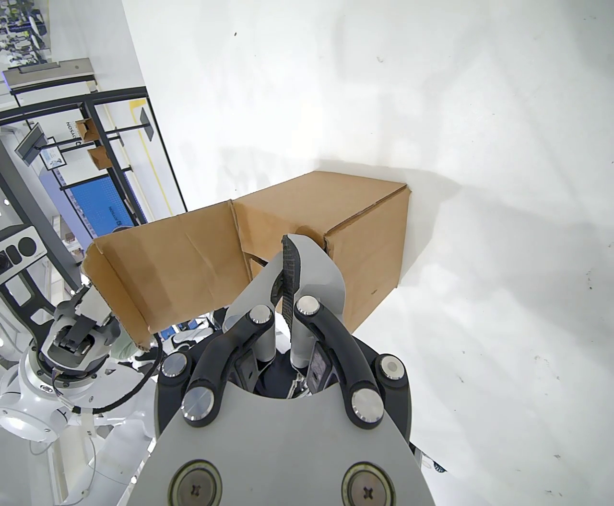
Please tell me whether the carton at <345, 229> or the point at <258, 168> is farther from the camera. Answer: The point at <258, 168>
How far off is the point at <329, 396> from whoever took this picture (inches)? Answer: 2.5 in
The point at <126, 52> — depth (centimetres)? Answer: 202.3 cm
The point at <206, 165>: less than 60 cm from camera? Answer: Yes
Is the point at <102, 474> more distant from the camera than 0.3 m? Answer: Yes
